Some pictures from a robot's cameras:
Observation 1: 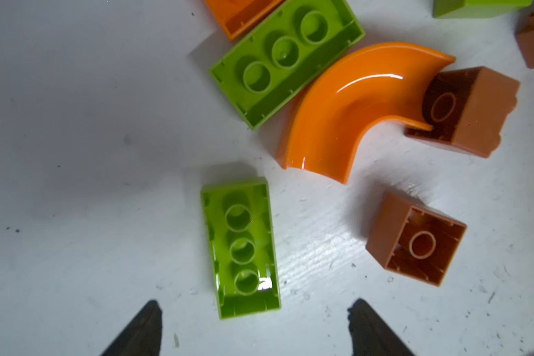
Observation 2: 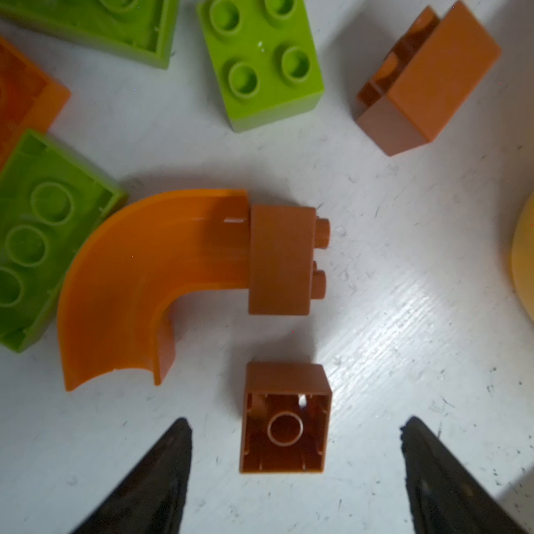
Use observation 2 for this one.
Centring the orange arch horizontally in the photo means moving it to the right.
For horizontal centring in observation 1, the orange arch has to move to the left.
